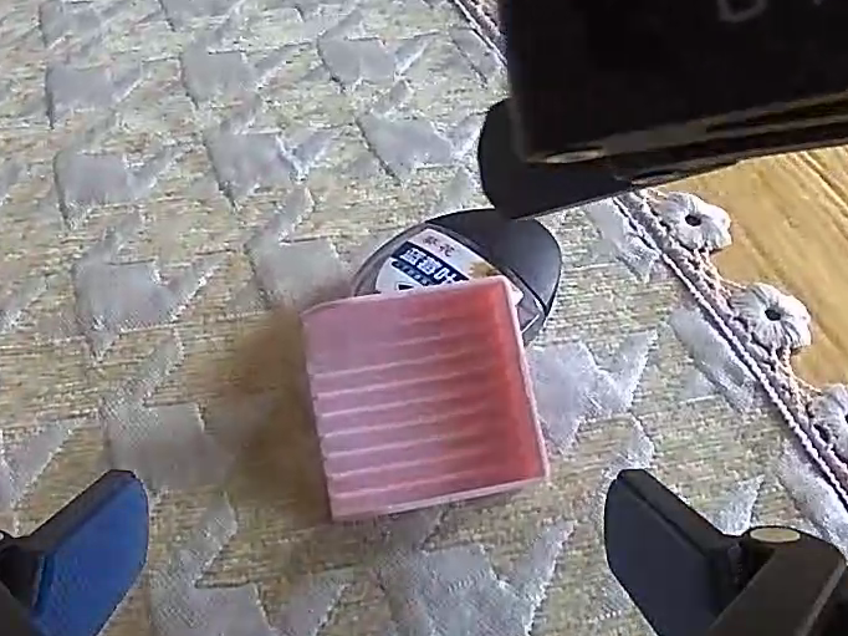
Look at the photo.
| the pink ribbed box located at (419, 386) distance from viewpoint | 178 millimetres |
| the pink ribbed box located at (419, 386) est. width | 41 millimetres |
